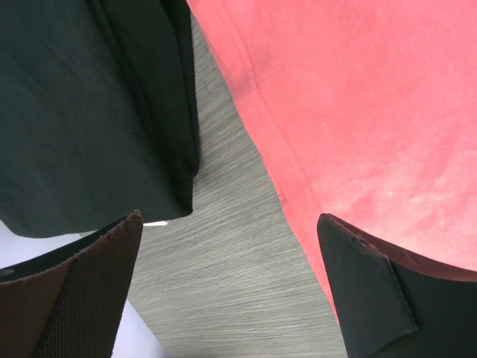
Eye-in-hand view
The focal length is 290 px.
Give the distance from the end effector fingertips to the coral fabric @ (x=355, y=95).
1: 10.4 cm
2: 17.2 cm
1
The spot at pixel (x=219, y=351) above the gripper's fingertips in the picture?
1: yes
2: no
2
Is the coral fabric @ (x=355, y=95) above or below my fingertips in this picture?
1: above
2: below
1
